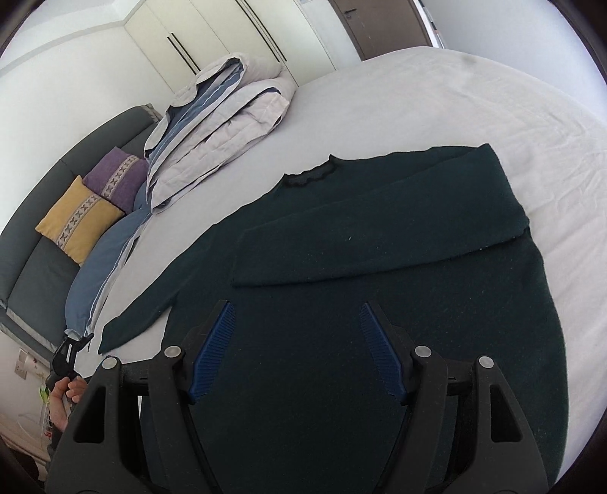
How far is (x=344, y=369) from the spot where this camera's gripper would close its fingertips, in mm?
77

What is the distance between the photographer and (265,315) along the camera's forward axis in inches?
8.94

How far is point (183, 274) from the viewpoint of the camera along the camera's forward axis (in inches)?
14.51

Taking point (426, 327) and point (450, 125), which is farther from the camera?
point (450, 125)

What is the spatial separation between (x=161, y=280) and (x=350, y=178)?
39.3cm

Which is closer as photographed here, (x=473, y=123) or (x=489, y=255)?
(x=489, y=255)

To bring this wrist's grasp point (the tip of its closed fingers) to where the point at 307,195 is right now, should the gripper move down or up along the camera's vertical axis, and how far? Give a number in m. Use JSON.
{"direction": "up", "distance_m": 0.108}

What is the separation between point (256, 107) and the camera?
63.8 cm

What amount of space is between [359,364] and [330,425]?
0.05m

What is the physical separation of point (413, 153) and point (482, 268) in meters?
0.18

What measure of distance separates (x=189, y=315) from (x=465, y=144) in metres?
0.46

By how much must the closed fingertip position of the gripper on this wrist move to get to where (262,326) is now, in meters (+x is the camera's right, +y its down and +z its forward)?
(-0.037, 0.044, 0.092)

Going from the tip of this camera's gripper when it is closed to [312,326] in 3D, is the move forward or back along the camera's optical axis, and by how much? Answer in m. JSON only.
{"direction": "forward", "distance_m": 0.070}

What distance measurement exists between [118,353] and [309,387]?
0.43 meters

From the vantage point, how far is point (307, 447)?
131 millimetres

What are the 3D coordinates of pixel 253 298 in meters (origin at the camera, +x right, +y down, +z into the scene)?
(-0.051, 0.058, 0.252)

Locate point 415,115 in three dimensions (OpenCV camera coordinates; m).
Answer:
(0.221, -0.245, 0.356)

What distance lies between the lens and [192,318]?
0.921 ft

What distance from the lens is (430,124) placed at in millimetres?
317

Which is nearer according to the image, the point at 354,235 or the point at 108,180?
the point at 354,235

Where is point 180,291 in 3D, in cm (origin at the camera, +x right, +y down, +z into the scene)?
(-19.2, 7.5, 34.0)

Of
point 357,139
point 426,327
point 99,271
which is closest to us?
point 426,327

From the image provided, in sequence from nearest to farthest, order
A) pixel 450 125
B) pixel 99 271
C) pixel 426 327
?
pixel 426 327
pixel 450 125
pixel 99 271

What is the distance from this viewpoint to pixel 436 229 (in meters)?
0.19

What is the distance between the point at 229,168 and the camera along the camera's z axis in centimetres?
67.5

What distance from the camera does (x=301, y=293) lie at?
227mm

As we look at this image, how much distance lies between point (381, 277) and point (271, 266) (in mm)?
125
